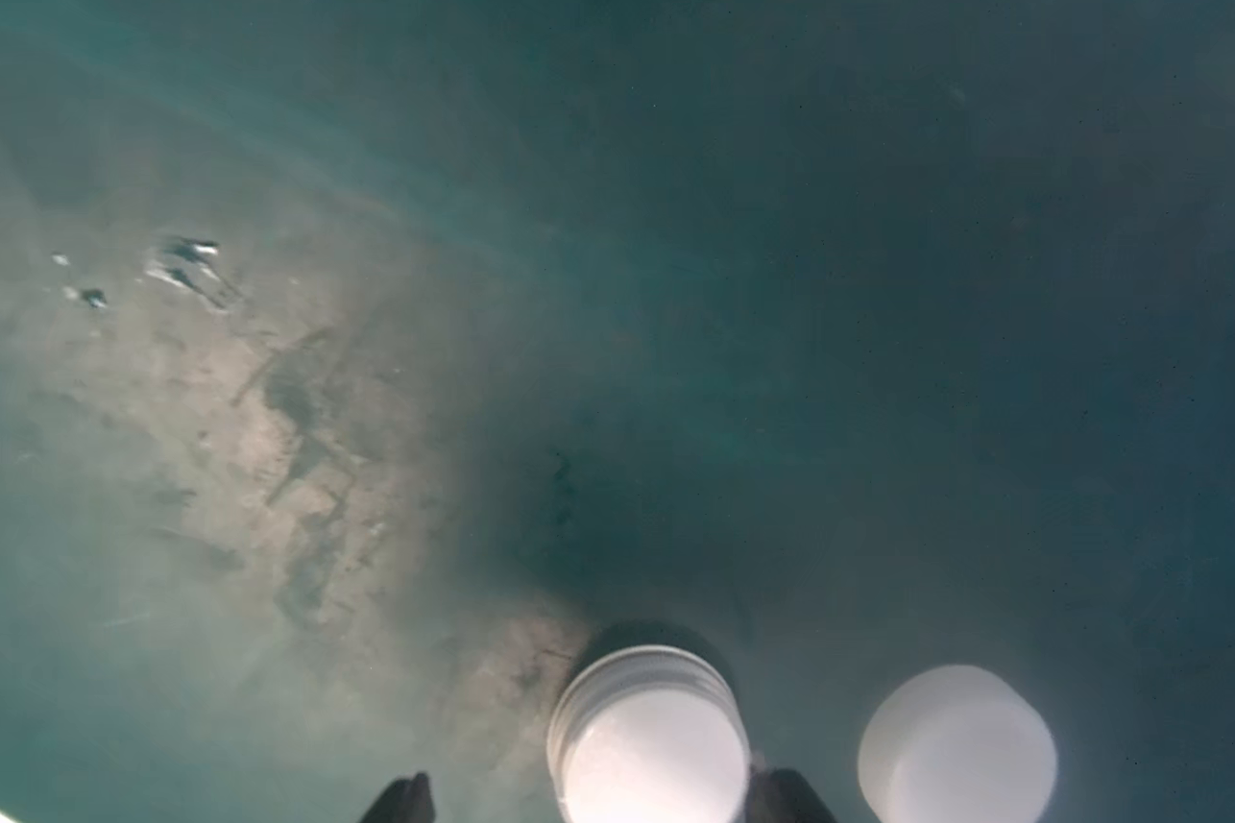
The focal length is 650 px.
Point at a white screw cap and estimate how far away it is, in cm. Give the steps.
Location: (653, 758)
Edges: (554, 784), (744, 731)
Apparent size = √((744 - 554)² + (784 - 731)²) = 197 px
Physical size ≈ 3.7 cm
Distance = focal length · physical size / apparent size = 650 · 3.7 / 197 = 12.2 cm
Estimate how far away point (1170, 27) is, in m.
0.12
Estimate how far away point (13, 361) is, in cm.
11.0
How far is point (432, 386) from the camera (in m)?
0.12
